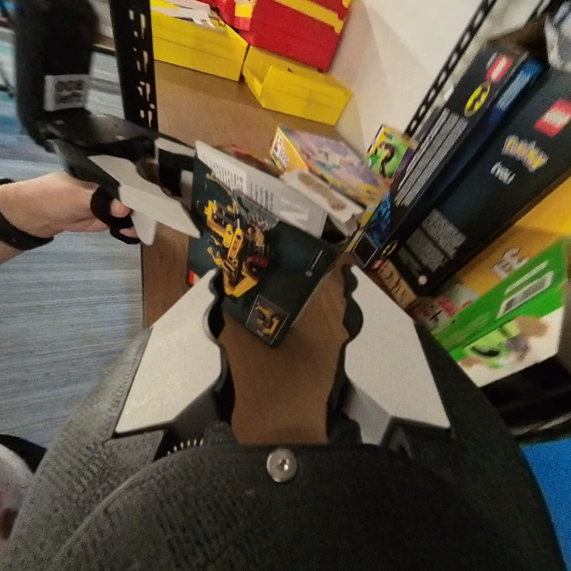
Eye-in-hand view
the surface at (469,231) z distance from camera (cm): 27.9
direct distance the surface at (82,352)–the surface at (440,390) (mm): 1608
